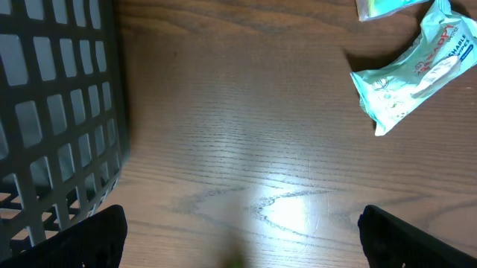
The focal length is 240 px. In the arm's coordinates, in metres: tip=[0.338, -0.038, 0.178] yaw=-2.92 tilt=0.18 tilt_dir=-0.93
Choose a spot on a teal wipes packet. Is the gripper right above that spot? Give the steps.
Teal wipes packet: at (395, 88)
Where the gripper would land: (251, 116)
Gap right in the picture ≈ 0.129 m
Gap up in the picture ≈ 0.039 m
Picture right, in the arm's axes = (cos(yaw), sin(yaw)) = (cos(-2.92), sin(-2.92)) = (-0.976, -0.220)
Picture up, in the arm's axes = (-sin(yaw), cos(yaw)) = (0.220, -0.976)
Move = gap right · picture right + gap up · picture up = 0.129 · (-0.976, -0.220) + 0.039 · (0.220, -0.976) = (-0.117, -0.066) m
Goal = tip + move = (0.338, -0.038) + (-0.117, -0.066) = (0.221, -0.104) m
Length of the move = √((-0.117)² + (-0.066)²) = 0.134 m
Lined up (within 0.02 m)? 0.134 ≥ 0.02, so no
